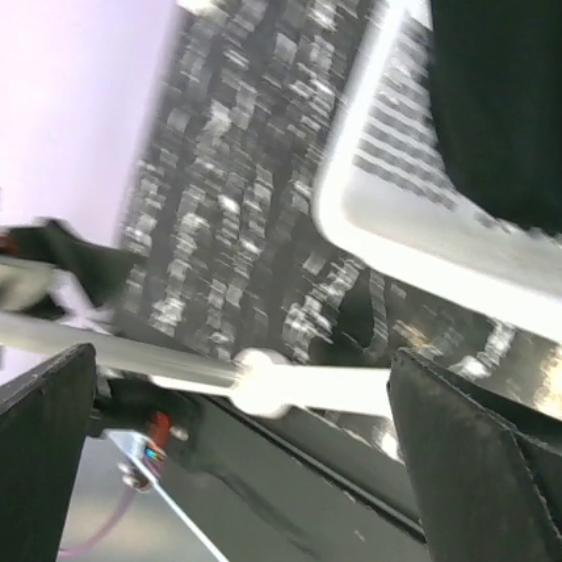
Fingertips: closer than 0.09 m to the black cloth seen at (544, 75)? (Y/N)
N
